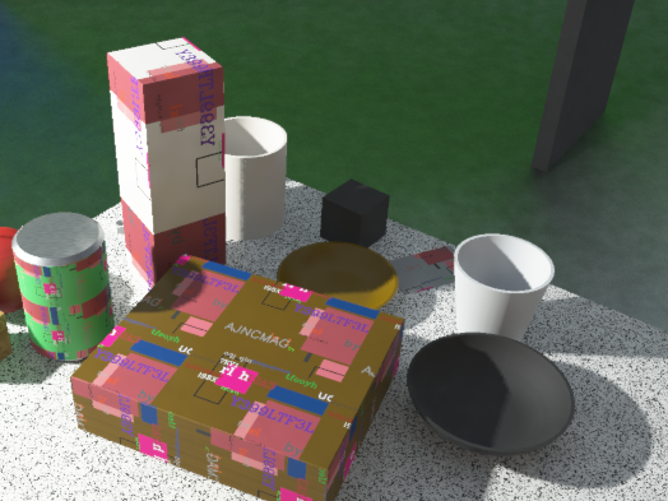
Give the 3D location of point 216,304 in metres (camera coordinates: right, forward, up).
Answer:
(-0.099, 0.717, -0.045)

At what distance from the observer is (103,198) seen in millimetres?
2120

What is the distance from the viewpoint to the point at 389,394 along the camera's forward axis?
72.6 centimetres

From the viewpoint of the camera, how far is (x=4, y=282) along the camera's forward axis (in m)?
0.73

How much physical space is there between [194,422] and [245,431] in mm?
38

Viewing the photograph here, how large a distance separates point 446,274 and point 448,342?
0.14 meters

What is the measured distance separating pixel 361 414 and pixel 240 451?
0.10 metres

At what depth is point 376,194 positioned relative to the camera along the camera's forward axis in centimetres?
88.6

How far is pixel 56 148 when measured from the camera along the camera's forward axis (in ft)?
7.56

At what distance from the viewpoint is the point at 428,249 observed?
89.9 cm

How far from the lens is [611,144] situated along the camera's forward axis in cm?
249.7

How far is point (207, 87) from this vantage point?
699 millimetres

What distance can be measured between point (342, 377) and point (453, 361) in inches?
5.02

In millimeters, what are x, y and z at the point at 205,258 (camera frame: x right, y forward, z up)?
(-119, 797, -7)

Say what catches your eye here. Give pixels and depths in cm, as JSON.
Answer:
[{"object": "mug", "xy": [254, 177], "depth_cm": 84.8}, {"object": "can", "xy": [64, 284], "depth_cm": 68.0}, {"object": "bowl", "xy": [341, 273], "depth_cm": 84.9}]
